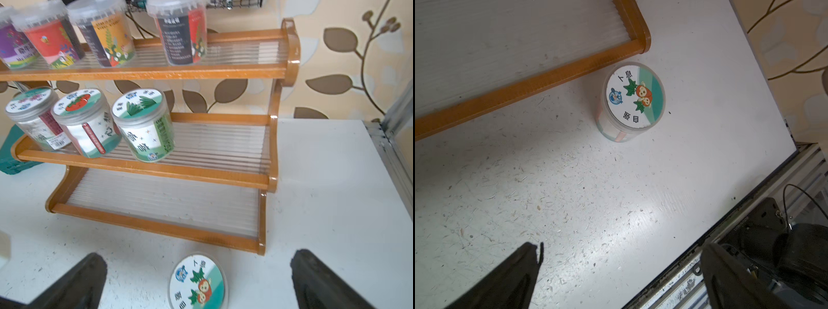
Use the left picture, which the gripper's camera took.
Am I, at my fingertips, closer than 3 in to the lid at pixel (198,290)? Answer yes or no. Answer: no
